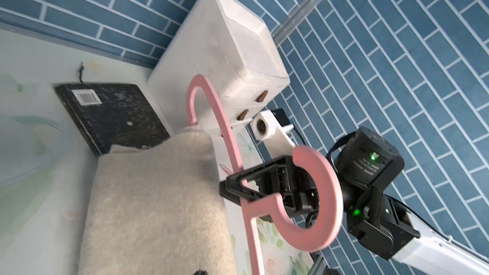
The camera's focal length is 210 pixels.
Relative to the camera, the cloth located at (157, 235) sits at a depth of 27.5 cm.
With the gripper as reference, the cloth sits to the left.
